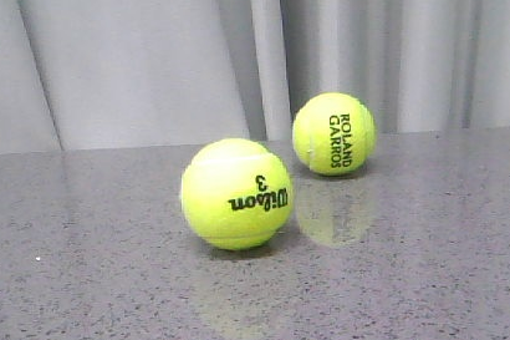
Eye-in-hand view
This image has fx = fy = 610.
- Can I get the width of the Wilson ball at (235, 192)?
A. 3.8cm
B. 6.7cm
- B.
